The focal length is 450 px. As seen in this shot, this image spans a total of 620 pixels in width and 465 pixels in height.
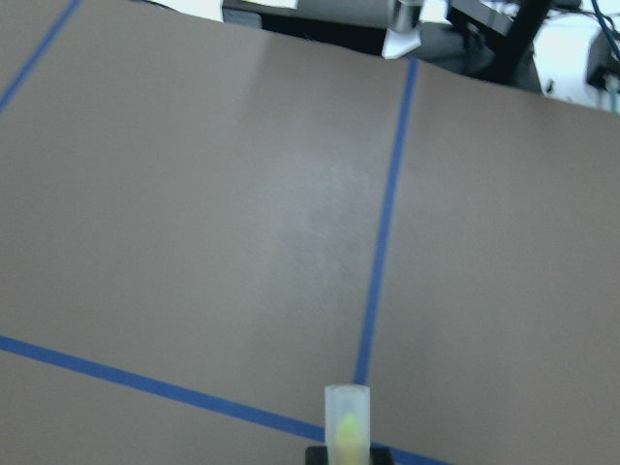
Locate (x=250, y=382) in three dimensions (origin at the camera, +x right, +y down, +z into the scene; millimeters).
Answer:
(-47, 119, 351)

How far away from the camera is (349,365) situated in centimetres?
36.2

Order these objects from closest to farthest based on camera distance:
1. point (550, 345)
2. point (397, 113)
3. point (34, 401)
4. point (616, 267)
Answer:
1. point (34, 401)
2. point (550, 345)
3. point (616, 267)
4. point (397, 113)

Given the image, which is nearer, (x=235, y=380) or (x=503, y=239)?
(x=235, y=380)

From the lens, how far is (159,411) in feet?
1.108

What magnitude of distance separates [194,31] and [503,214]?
1.333ft

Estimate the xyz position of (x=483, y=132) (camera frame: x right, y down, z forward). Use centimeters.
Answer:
(18.8, -10.7, 48.5)

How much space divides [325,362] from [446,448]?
0.110m

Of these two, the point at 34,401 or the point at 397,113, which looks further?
the point at 397,113

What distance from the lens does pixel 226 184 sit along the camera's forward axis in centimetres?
43.5

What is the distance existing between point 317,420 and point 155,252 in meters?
0.199

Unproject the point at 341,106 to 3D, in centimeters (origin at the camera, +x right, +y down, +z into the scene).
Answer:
(3.4, -13.7, 49.1)

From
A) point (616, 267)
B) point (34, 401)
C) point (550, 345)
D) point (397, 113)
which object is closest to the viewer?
point (34, 401)

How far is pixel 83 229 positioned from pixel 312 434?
0.267 meters

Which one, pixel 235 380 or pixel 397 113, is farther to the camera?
pixel 397 113

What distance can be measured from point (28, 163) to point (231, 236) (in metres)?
0.215

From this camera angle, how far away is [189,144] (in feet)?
1.492

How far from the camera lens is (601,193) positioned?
1.500 ft

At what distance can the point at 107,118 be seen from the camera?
1.524ft

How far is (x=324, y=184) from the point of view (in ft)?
1.450

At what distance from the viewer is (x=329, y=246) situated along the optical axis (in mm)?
410

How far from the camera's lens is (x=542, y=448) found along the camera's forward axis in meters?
0.341

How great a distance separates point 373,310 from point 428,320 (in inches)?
1.89
